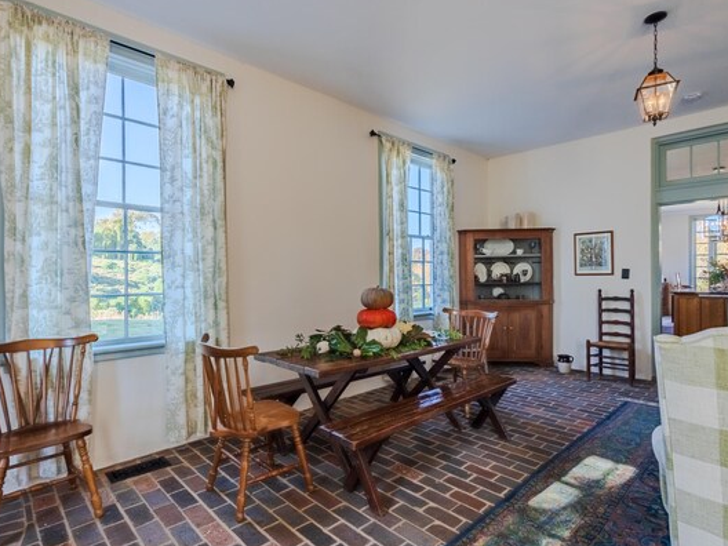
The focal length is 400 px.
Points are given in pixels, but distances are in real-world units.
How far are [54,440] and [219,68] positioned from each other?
110 inches

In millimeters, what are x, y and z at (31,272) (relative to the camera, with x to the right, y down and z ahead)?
(-1925, -4, 2256)

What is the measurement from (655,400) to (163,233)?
469 centimetres

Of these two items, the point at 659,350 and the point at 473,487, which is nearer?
the point at 659,350

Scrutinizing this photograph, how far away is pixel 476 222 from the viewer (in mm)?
5916

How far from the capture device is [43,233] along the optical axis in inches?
89.9

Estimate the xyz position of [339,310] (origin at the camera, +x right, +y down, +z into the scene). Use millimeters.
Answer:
(-250, 385, 4027)

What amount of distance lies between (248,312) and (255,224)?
0.74 m

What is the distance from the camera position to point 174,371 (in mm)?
2759

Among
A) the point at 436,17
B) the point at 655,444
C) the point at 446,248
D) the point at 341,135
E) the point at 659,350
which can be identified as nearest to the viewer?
the point at 659,350

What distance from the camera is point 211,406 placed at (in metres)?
2.27

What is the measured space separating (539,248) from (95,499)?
5409 millimetres

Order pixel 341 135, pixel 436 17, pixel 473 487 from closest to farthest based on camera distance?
pixel 473 487 → pixel 436 17 → pixel 341 135

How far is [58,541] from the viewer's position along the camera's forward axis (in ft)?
5.97

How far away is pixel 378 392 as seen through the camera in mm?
4231

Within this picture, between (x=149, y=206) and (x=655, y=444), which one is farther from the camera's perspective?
(x=149, y=206)

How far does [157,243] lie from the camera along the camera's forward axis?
2872 mm

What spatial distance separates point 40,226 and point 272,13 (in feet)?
6.52

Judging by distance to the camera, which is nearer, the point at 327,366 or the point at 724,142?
the point at 327,366

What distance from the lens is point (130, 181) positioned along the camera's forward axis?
2.77 metres

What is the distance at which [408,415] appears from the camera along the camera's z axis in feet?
7.81

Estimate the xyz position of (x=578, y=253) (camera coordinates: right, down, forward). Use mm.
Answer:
(2840, -266, 5323)

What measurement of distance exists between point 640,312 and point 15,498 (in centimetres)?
595
